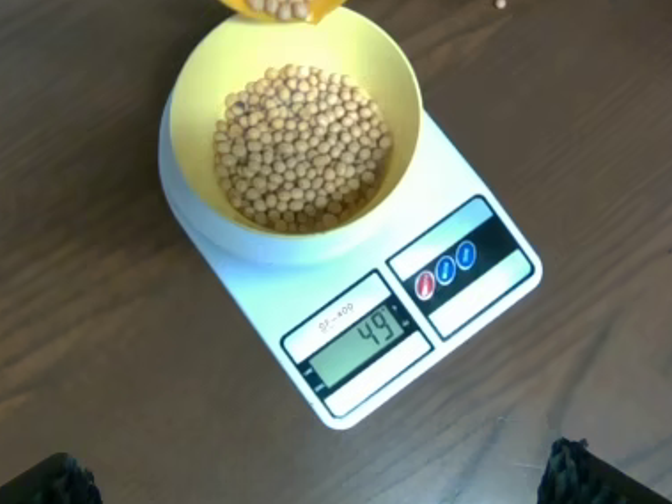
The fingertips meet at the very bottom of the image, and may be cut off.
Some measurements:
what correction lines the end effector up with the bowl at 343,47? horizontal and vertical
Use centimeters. right: 1.3 cm, then up: 5.0 cm
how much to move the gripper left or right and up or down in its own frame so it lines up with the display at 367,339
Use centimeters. right: 2.8 cm, then down: 9.6 cm
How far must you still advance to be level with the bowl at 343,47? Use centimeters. 24.9 cm
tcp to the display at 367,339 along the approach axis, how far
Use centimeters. 19.9 cm
